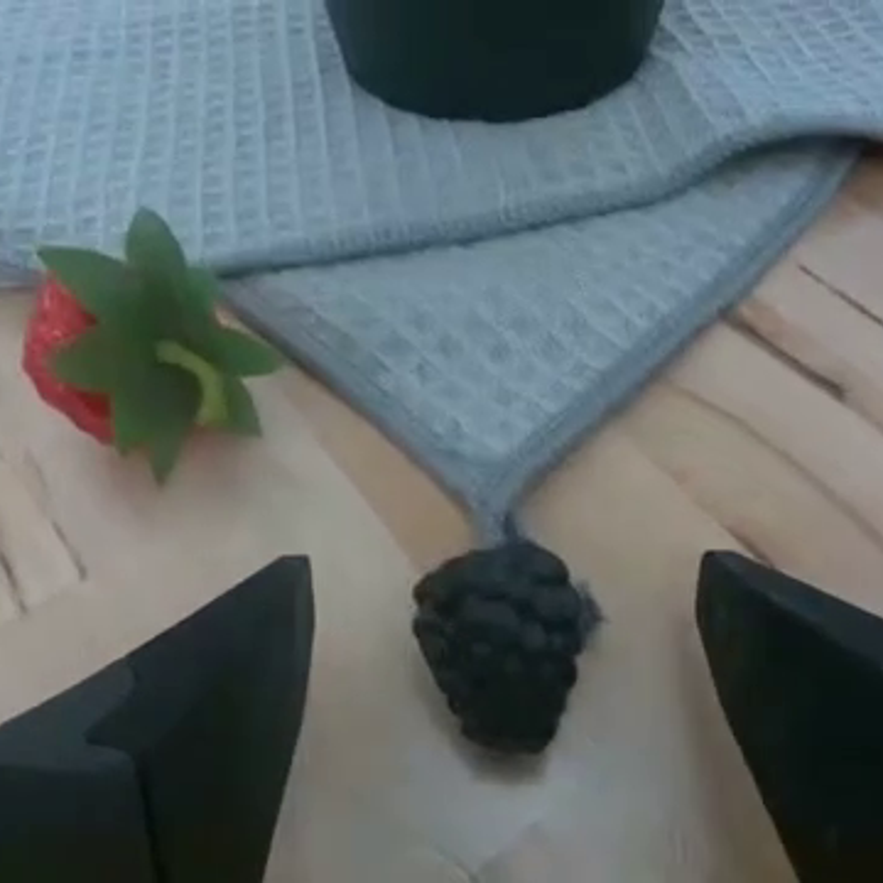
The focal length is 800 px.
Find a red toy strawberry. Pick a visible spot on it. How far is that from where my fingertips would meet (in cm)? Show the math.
Where the fingertips would meet: pixel (508, 582), depth ≈ 10.9 cm
Red toy strawberry: pixel (138, 364), depth ≈ 12.4 cm
Ahead = object depth − fingertip depth = 12.4 − 10.9 = 1.5 cm
Right of the fingertips ≈ -5.6 cm
Down from the fingertips ≈ -3.1 cm
Total distance = √(ahead² + right² + down²) = √(1.5² + (-5.6)² + (-3.1)²) = 6.6 cm
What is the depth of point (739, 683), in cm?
9.5
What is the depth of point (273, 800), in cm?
8.8
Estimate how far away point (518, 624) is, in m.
0.099
